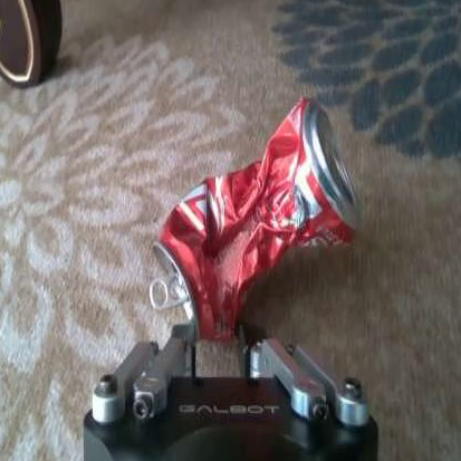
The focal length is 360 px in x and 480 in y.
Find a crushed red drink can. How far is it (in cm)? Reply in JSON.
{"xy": [256, 234], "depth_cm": 17.9}
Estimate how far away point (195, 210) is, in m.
0.187
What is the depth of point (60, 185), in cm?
32.6
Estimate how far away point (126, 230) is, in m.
0.283
